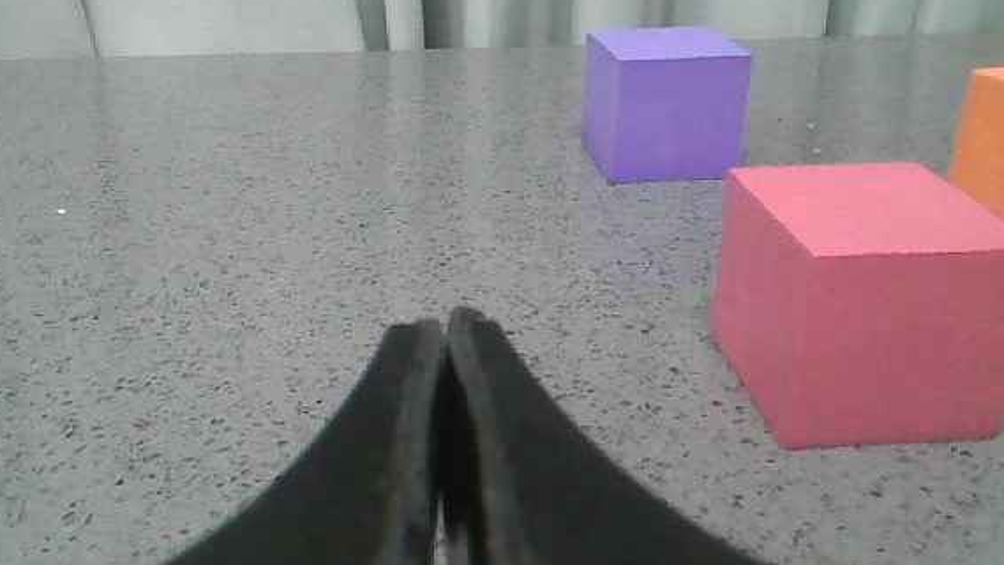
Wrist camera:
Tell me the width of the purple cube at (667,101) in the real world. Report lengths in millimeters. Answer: 80 mm
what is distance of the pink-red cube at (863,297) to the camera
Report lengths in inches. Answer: 8.5 in
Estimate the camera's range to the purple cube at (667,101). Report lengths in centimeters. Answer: 38.9 cm
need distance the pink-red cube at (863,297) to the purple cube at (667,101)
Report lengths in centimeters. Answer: 18.4 cm
